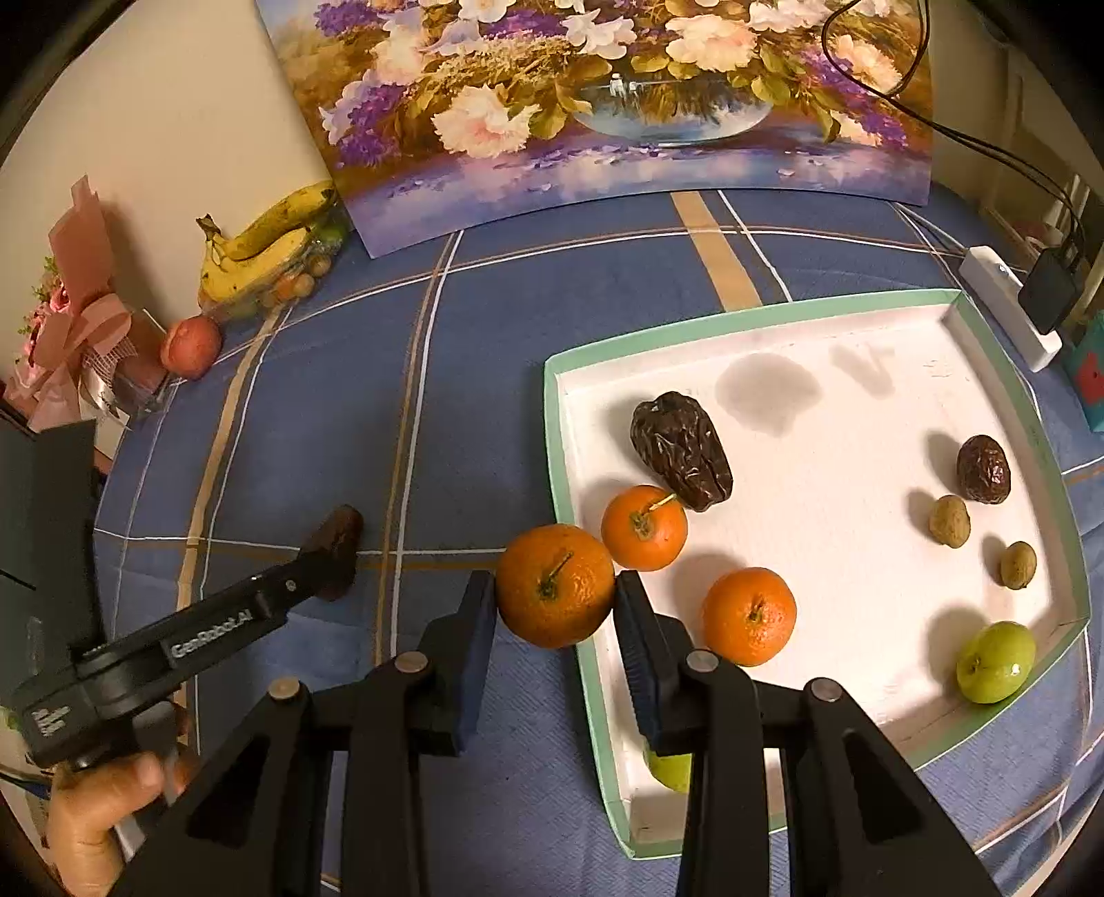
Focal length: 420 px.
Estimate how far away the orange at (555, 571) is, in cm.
12.2
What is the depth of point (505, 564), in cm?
12.0
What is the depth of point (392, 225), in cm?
33.4
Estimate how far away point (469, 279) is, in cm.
29.8
